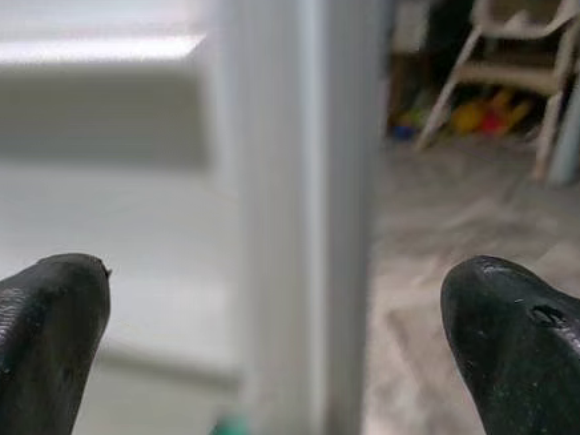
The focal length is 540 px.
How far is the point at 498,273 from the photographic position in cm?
9.4

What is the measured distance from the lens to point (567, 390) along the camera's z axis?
0.070 metres

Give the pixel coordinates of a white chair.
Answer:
(512, 33)

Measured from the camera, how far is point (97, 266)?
9.2cm

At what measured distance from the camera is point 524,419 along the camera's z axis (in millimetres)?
78

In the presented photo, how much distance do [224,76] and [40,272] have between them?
0.748 ft

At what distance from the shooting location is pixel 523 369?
8.0 cm

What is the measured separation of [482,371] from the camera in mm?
93

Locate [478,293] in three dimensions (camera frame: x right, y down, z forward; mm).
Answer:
(32, 13, 94)

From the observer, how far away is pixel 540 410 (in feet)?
0.242

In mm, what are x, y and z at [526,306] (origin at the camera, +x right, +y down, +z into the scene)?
(33, 13, 79)

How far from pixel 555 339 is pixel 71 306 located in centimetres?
6.8

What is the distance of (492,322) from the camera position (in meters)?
0.087
